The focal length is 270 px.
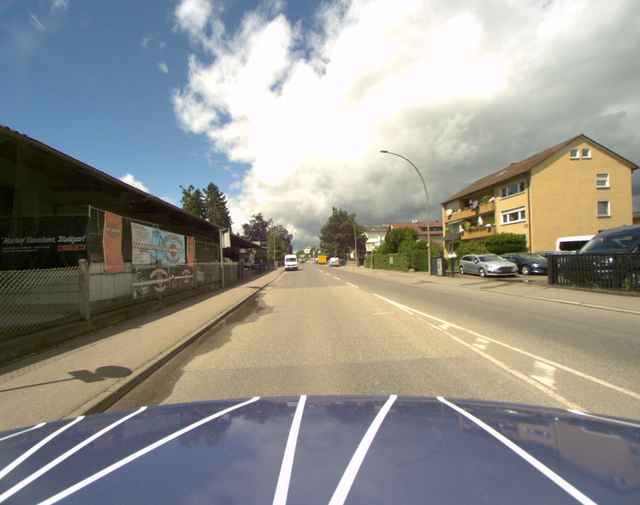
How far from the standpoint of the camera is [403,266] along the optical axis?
26.8 m

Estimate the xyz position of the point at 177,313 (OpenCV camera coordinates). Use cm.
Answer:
(-455, 193, 809)

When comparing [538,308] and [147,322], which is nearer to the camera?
[147,322]

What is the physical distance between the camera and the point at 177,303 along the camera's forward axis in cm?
912

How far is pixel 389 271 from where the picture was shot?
29.5 m

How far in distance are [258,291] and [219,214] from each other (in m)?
56.5

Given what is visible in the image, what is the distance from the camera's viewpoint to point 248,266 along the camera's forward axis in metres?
43.0

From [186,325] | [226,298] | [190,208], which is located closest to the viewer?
[186,325]

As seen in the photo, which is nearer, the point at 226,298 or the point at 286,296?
the point at 226,298

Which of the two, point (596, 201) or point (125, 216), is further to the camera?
point (596, 201)

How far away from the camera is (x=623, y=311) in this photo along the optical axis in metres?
7.72

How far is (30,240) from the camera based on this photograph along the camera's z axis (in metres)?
6.20

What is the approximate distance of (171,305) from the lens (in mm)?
8648

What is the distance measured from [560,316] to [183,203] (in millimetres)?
72478

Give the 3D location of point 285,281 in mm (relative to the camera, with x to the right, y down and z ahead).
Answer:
(-3051, 2453, 22179)

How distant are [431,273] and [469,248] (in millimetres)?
13585

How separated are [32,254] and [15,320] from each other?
68.0 inches

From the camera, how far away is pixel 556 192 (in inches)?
1056

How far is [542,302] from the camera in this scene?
9.66 m

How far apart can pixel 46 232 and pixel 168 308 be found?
3722mm

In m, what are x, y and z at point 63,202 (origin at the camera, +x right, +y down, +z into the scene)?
(-10.61, -2.06, 10.39)

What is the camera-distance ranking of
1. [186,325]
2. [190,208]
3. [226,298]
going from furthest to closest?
[190,208]
[226,298]
[186,325]

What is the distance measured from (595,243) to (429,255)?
1341 cm
